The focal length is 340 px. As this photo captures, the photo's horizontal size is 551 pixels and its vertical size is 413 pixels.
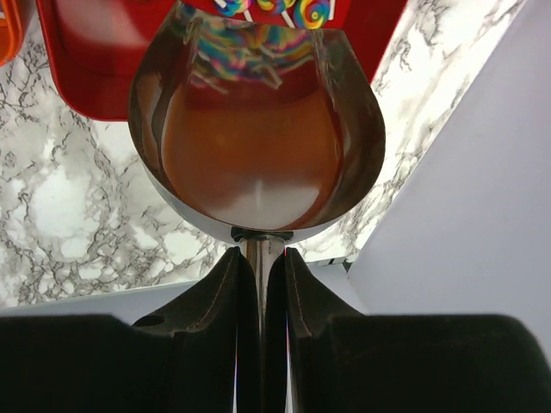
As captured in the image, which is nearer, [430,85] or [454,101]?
[430,85]

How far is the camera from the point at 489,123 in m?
0.335

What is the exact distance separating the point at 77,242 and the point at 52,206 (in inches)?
2.03

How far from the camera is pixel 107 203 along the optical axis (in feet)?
0.972

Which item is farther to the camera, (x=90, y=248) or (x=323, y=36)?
(x=90, y=248)

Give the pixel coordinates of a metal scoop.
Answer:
(258,129)

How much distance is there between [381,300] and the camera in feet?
1.649

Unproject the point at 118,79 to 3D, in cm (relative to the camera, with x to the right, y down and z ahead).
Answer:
(-10.3, -8.3, 21.6)

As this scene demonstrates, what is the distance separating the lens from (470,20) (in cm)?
28.4

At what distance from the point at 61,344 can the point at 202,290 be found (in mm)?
63

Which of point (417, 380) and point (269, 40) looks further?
point (269, 40)

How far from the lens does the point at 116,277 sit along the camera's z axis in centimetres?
37.4

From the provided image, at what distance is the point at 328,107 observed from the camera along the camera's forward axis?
0.560ft

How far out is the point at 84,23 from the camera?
19.4 cm

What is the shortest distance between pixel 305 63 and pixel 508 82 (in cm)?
25.4

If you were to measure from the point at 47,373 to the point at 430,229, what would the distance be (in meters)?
0.433

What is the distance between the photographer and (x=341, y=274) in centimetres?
57.5

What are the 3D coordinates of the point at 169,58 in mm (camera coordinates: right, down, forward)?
(-51, -70, 158)
